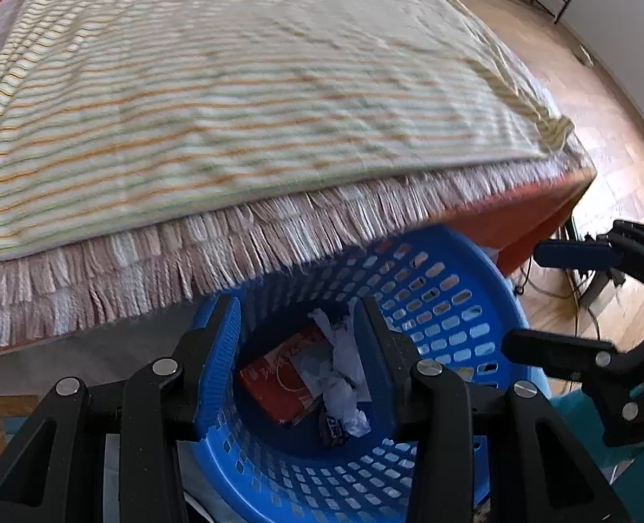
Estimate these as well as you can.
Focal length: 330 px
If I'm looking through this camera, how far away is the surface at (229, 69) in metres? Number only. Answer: 0.179
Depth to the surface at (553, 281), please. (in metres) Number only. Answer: 0.605
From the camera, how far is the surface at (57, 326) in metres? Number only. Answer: 0.117
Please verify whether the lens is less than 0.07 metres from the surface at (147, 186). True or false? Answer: False.
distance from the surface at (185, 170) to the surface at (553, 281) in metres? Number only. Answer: 0.740
